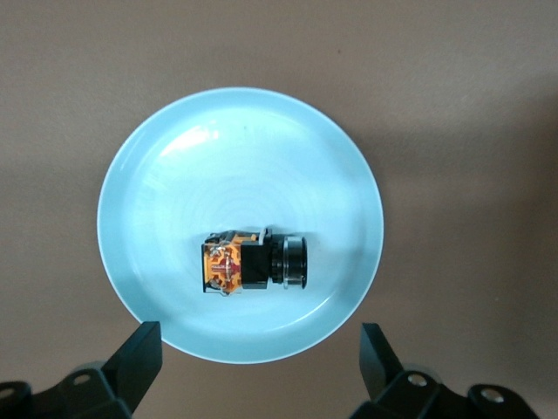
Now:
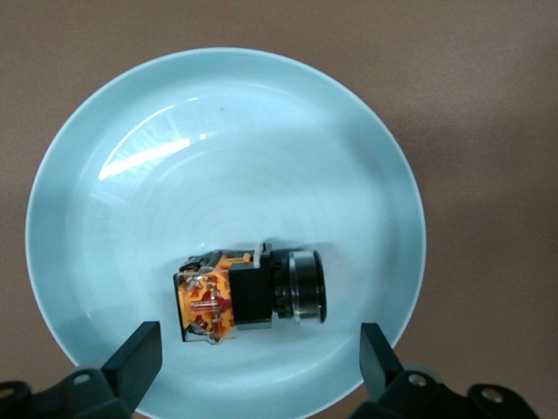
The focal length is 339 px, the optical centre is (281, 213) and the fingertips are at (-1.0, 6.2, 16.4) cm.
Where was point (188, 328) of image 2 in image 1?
[208, 283]
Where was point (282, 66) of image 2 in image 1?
[289, 103]
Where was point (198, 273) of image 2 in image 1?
[218, 245]
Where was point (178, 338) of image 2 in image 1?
[200, 289]
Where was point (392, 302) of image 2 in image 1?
[357, 279]
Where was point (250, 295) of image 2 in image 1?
[254, 264]
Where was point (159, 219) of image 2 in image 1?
[190, 203]
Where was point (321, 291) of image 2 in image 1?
[304, 265]
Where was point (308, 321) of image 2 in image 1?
[293, 286]
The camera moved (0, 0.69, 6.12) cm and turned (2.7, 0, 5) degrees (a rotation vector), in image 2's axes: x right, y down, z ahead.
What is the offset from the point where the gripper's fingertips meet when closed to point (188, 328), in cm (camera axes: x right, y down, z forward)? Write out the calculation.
In image 1: (208, 283)
Lens distortion: small
With the camera's turn undone = (208, 283) rotated by (-2.7, 0, -5) degrees = (214, 306)
Disparity in x = 214 − 188 = 26 px
Pixels from centre = 214 − 281 = -67 px
Depth = (focal length × move right − pixels from centre × move ahead) / disparity = (339 × 0 − (-67) × 6.12) / 26 = (0 − (-410.04)) / 26 = 410.04 / 26 = 15.8 cm
Right of the camera = (x − centre x) × depth / focal length = (188 − 281) × 15.8 / 339 = -4.3 cm
Down from the camera = (y − centre y) × depth / focal length = (328 − 213) × 15.8 / 339 = 5.4 cm
From the fingertips = (right, down, depth) − fingertips = (-4.3, 5.4, 15.8) − (-1.0, 6.2, 16.4) = (-3.3, -0.8, -0.6) cm
If I closed now, would that point be between the fingertips? maybe
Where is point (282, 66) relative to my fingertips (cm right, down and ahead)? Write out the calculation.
In image 1: (289, 103)
Lens distortion: small
With the camera's turn undone = (289, 103) rotated by (-2.7, 0, -5) degrees = (280, 120)
Disparity in y = 120 − 66 = 54 px
Pixels from centre = 120 − 213 = -93 px
Depth = (focal length × move down − pixels from centre × move ahead) / disparity = (339 × 0.69 − (-93) × 6.12) / 54 = (233.91 − (-569.16)) / 54 = 803.07 / 54 = 14.9 cm
Right of the camera = (x − centre x) × depth / focal length = (282 − 281) × 14.9 / 339 = 0.0 cm
Down from the camera = (y − centre y) × depth / focal length = (66 − 213) × 14.9 / 339 = -6.5 cm
From the fingertips = (right, down, depth) − fingertips = (0.0, -6.5, 14.9) − (-1.0, 6.2, 16.4) = (1.0, -12.7, -1.5) cm
If I closed now, would that point be between the fingertips? no
